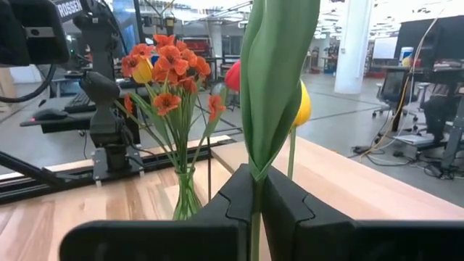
The yellow tulip at (x=142, y=72) is located 25.1 centimetres from the end effector's fingertips.
